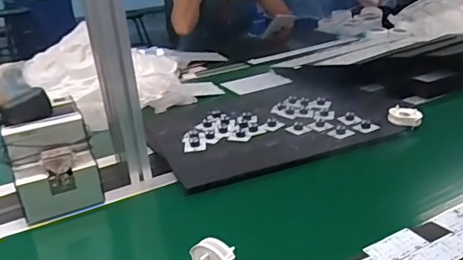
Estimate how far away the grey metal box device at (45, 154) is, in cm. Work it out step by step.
Edge pixels: (55, 102), (89, 208)
True span ≈ 19.1 cm
Apparent span = √((89 - 55)² + (208 - 102)²) = 111 px
Focal length ≈ 490 px
Depth = focal length × true span / apparent span = 490 × 19.1 / 111 = 84.3 cm
